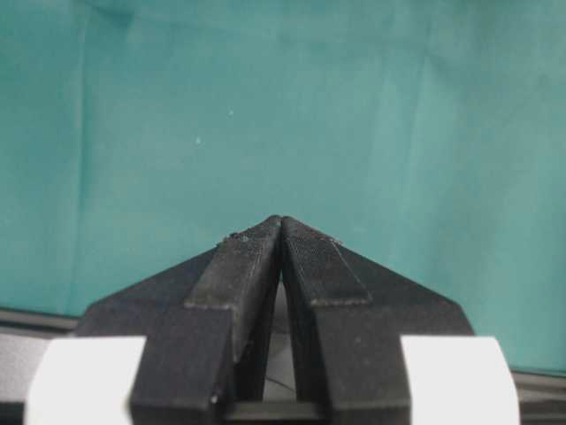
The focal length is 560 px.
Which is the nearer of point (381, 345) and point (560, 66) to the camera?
point (381, 345)

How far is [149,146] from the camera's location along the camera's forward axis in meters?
0.347

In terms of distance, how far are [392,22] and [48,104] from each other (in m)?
0.222

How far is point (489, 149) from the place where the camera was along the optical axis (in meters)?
0.368

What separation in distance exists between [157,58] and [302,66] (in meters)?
0.091

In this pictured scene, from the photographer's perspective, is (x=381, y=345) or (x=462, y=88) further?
(x=462, y=88)

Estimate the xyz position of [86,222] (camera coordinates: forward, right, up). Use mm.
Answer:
(344, -114, -9)

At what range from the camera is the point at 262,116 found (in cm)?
35.5

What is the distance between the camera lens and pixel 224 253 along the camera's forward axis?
7.6 centimetres

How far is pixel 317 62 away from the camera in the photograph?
0.359 m

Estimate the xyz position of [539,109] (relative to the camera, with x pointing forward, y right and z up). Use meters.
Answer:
(0.373, 0.178, 0.066)

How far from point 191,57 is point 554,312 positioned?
0.971 feet

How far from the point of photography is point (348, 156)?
1.181 feet

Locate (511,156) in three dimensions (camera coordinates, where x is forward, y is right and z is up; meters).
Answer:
(0.370, 0.157, 0.034)

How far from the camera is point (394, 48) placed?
36.4 cm

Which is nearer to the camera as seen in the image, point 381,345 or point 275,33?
point 381,345

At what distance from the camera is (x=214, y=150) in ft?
1.153

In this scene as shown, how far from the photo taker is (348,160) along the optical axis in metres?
0.360

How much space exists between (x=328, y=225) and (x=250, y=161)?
0.210 feet

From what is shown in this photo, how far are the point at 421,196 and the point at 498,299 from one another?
0.089 m
